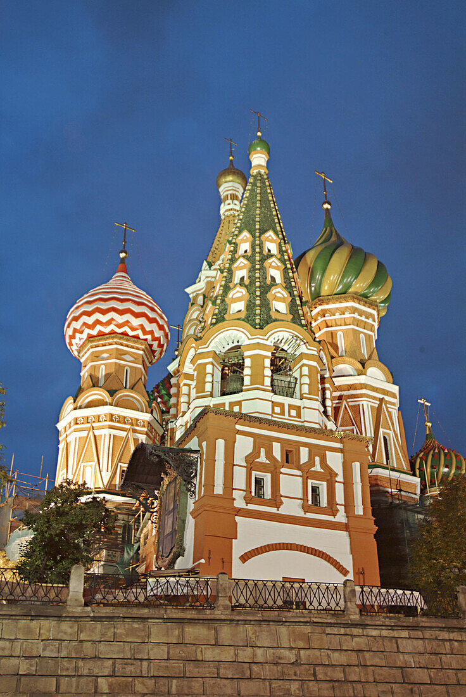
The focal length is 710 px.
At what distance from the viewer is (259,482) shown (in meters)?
22.4

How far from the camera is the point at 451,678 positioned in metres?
15.2

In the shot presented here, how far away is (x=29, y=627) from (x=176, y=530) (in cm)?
910

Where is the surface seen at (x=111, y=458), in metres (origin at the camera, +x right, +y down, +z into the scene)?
(-5.63, 5.10, 32.94)

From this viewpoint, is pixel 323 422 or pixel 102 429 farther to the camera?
pixel 102 429

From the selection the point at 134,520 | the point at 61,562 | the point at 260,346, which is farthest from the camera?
the point at 134,520

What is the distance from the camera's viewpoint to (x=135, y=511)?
31.1 m

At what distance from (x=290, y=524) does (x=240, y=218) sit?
43.5ft

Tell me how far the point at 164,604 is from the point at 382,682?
502 cm

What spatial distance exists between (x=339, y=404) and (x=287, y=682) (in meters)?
18.2

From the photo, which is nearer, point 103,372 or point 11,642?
point 11,642

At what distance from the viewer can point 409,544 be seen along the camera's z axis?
87.5 ft

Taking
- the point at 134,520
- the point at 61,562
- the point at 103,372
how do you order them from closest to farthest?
the point at 61,562 < the point at 134,520 < the point at 103,372

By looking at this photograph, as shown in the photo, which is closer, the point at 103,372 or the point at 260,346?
the point at 260,346

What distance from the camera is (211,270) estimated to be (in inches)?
1358

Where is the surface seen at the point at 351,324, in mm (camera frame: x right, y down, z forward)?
(5582, -1116, 33375)

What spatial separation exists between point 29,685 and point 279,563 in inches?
382

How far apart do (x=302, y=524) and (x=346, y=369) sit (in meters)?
11.4

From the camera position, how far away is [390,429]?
102 ft

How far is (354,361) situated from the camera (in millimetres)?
32156

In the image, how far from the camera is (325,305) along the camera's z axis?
112 feet

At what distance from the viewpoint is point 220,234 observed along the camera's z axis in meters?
36.5

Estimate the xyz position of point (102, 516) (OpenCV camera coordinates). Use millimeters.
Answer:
(-3998, 5146, 21812)
